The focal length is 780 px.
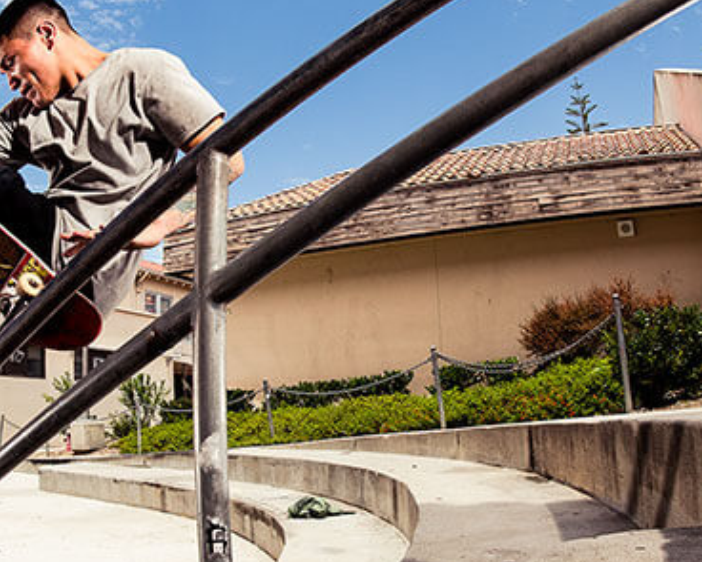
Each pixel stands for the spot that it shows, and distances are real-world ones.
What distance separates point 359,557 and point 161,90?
7.79ft

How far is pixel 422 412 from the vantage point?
9.59 m

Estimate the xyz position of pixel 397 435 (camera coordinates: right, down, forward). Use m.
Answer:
(0.52, 1.69, 8.32)

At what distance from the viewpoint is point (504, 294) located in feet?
43.0

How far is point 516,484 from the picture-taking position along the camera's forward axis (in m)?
4.51

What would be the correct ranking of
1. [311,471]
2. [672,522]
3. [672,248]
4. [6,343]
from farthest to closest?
[672,248], [311,471], [672,522], [6,343]

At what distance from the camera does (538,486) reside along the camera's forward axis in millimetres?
4425

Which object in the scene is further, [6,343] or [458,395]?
[458,395]

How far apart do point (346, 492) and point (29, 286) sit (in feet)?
13.9

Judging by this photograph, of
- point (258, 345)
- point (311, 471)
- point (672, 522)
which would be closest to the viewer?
point (672, 522)

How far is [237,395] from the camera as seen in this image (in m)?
13.8

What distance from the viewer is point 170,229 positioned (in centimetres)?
193

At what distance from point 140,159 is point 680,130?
48.1 feet

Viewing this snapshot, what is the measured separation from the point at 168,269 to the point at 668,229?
8628mm

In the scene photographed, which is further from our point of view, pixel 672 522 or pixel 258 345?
pixel 258 345

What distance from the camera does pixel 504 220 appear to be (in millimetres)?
12462

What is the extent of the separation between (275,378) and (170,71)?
40.5 ft

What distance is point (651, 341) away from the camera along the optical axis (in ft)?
29.9

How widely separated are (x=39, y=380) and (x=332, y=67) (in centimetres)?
2381

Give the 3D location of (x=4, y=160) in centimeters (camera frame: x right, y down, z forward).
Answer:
(-107, -36, 255)

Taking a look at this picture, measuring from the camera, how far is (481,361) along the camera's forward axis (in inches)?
511

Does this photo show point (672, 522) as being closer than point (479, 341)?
Yes

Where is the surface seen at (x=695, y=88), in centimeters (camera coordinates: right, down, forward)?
(604, -335, 1351)
